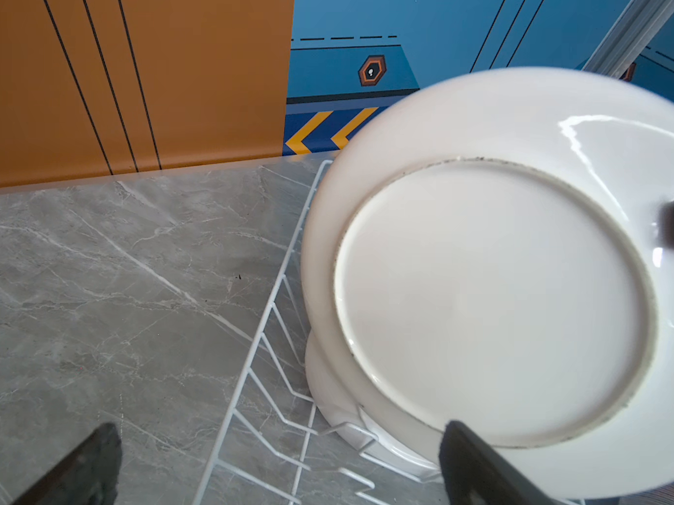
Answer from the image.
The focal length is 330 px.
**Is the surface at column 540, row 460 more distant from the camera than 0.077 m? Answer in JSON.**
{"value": true}

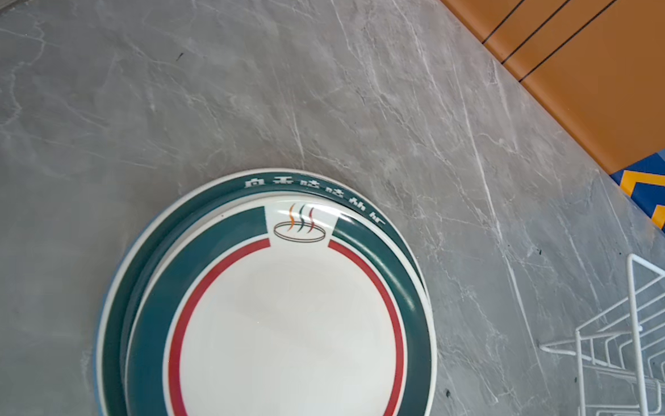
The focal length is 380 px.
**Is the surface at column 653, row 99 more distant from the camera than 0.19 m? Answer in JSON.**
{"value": true}

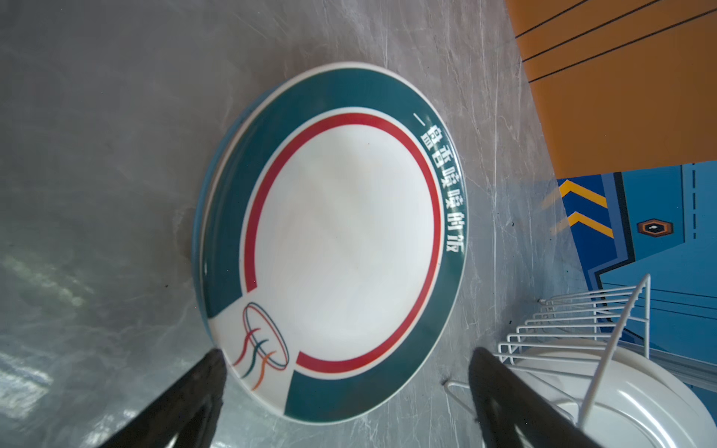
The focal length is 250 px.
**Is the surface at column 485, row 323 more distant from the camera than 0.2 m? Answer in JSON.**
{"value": true}

